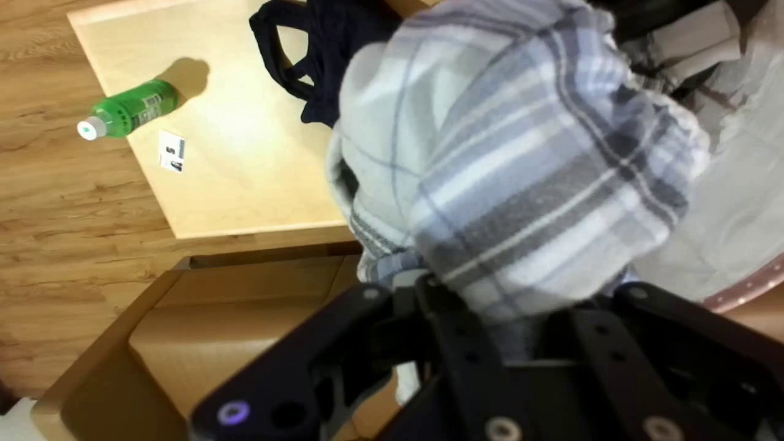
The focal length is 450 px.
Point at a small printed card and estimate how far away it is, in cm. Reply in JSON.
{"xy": [171, 150], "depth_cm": 93.7}
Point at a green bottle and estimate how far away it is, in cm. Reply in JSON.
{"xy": [137, 109], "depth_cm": 76.9}
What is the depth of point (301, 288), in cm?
133.2
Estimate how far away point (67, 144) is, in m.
1.497
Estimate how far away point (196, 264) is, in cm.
164.3
